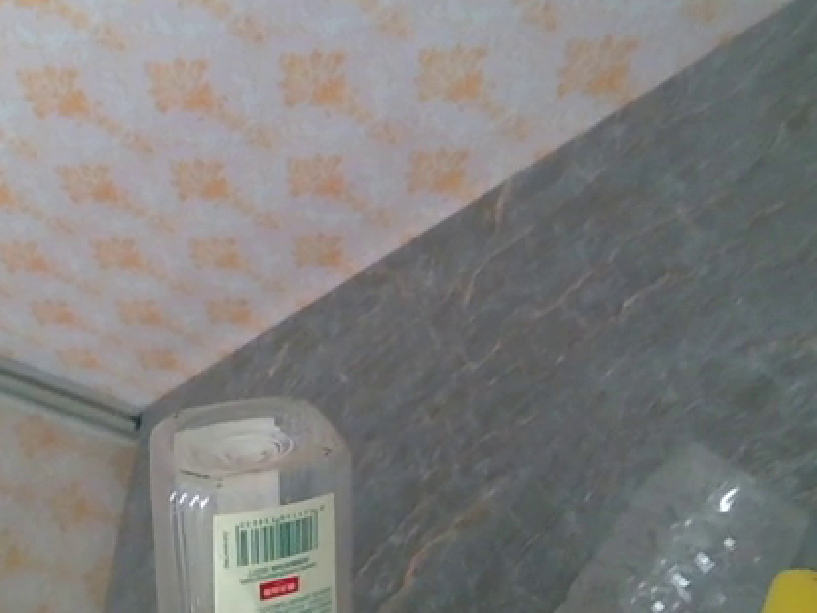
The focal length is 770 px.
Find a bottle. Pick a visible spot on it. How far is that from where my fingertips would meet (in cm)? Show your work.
Where the fingertips would meet: pixel (378, 604), depth: about 9.3 cm
Bottle: pixel (251, 474), depth: about 22.8 cm
Forward = object depth - fingertip depth = 22.8 - 9.3 = 13.5 cm
Right of the fingertips: about -3.7 cm
Down from the fingertips: about 1.2 cm
Total distance = sqrt(forward^2 + right^2 + down^2) = sqrt(13.5^2 + (-3.7)^2 + 1.2^2) = 14.0 cm
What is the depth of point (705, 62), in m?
0.49
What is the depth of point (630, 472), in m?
0.41
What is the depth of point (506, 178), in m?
0.59
